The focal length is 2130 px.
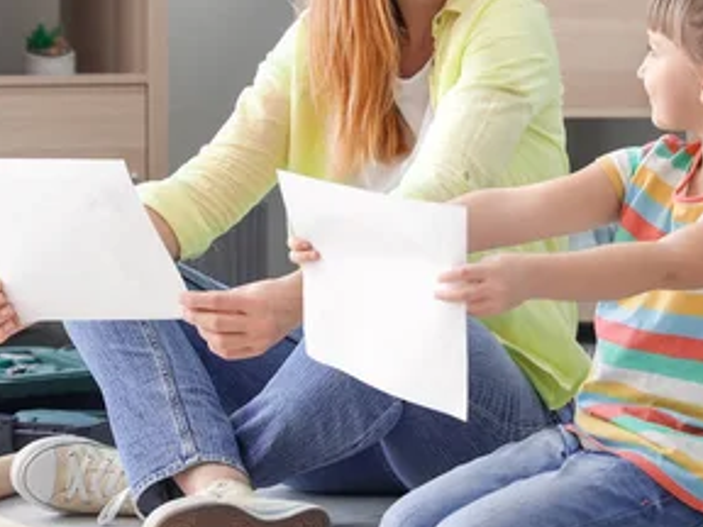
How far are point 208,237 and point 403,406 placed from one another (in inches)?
11.6

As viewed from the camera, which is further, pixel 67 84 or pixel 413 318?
pixel 67 84

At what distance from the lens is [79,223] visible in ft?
6.99

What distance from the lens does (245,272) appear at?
4302 millimetres

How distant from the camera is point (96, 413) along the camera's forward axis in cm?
299

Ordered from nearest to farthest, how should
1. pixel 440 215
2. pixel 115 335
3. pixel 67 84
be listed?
1. pixel 440 215
2. pixel 115 335
3. pixel 67 84

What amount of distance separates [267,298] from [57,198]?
233 millimetres

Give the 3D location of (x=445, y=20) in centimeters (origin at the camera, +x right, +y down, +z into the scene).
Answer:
(10, -27, 235)

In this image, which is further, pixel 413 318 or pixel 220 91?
pixel 220 91

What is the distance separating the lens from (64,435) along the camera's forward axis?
2.65m

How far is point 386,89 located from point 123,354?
41 cm

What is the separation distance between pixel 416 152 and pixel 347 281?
1.36ft

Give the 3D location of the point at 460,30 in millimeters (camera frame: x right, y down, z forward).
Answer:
(117, -253, 2300)

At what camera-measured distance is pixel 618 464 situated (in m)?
2.08

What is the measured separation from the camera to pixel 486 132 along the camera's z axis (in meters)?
2.21

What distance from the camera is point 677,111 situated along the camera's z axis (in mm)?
2099

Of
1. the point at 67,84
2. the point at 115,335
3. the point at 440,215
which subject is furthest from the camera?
the point at 67,84

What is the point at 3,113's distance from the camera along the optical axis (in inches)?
152

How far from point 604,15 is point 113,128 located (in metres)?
0.93

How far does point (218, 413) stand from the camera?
91.9 inches

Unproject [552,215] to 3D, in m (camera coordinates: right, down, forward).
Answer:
(0.20, -0.05, 2.13)

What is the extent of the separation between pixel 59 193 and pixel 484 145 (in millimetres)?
438

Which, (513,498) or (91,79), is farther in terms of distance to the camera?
(91,79)
